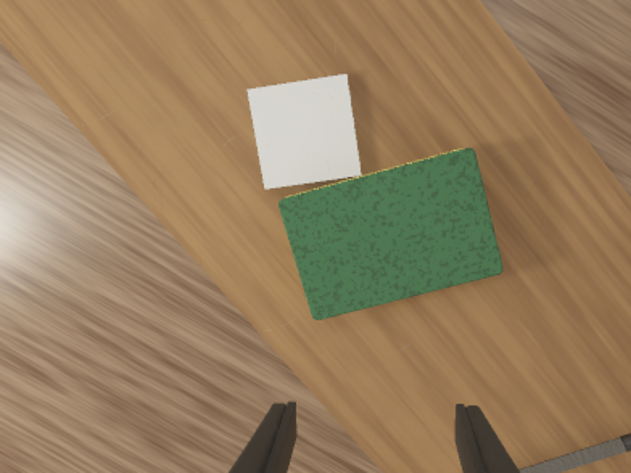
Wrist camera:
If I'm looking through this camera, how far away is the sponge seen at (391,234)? 284 millimetres.
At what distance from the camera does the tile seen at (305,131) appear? 300 millimetres.
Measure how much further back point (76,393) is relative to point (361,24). 67 millimetres.
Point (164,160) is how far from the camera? 322 millimetres.
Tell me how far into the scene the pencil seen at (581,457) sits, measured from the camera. 306 millimetres.
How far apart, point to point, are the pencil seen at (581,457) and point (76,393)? 326 millimetres.
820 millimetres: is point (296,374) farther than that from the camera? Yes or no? No.
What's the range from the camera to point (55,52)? 321 millimetres.
